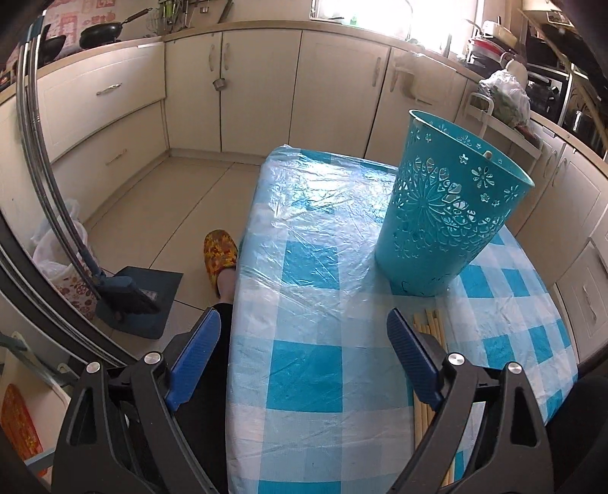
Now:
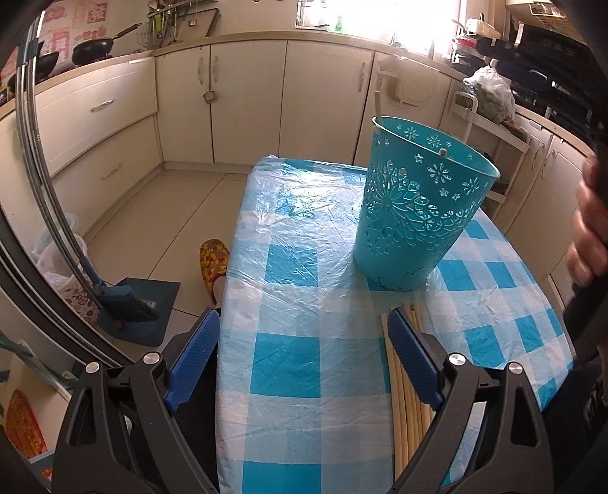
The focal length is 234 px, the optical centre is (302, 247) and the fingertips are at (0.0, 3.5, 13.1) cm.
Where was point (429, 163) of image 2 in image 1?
[474, 166]
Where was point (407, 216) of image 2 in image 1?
[444, 220]
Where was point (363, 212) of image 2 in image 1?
[390, 211]
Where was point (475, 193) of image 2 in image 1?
[513, 201]
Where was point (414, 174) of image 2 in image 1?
[456, 176]
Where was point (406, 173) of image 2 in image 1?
[448, 174]
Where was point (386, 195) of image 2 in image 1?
[422, 195]
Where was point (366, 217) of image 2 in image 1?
[395, 217]
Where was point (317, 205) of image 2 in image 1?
[336, 200]
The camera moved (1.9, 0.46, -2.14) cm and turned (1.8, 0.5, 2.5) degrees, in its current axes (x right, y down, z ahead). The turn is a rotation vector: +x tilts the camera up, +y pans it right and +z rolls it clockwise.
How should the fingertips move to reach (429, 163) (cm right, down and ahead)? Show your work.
Match in image 1: (474, 166)
Lens distortion: too large to triangulate
Depth by eye ≈ 13.9 cm
Right of the camera ≈ 8.9 cm
Down from the camera ≈ -5.8 cm
Offset = (right, down, depth) - fingertips = (8.9, -5.8, 13.9) - (0.0, 3.5, 13.1) = (8.9, -9.3, 0.8) cm
Would the fingertips close on that exact spot? no
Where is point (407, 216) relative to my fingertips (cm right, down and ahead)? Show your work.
Match in image 1: (444, 220)
Lens distortion: too large to triangulate
Depth by eye ≈ 17.7 cm
Right of the camera ≈ 8.7 cm
Down from the camera ≈ -2.5 cm
Offset = (right, down, depth) - fingertips = (8.7, -2.5, 17.7) - (0.0, 3.5, 13.1) = (8.7, -6.0, 4.6) cm
Would the fingertips close on that exact spot? no
